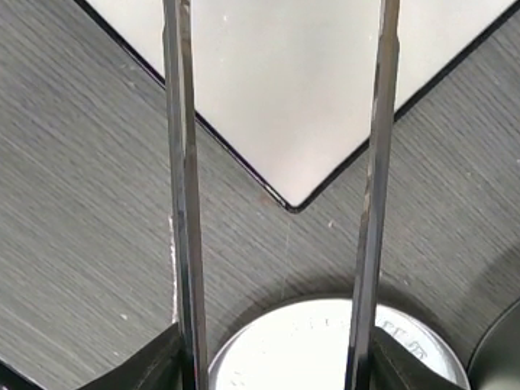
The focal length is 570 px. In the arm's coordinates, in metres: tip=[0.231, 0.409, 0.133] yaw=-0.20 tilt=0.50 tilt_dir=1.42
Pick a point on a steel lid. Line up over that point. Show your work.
Steel lid: at (278, 373)
Spot straight below the gripper: (288, 212)
Gap right in the picture ≈ -0.005 m
Gap up in the picture ≈ -0.087 m
Picture right, in the arm's axes = (cos(yaw), sin(yaw)) = (cos(-0.20), sin(-0.20)) = (0.980, -0.199)
Picture up, in the arm's axes = (-sin(yaw), cos(yaw)) = (0.199, 0.980)
Move = gap right × picture right + gap up × picture up = -0.005 × (0.980, -0.199) + (-0.087) × (0.199, 0.980) = (-0.022, -0.084) m
New position = tip + move = (0.231, 0.409) + (-0.022, -0.084) = (0.209, 0.325) m
Length of the move = √((-0.022)² + (-0.084)²) = 0.087 m
Already lined up (within 0.02 m)? 0.087 ≥ 0.02, so no
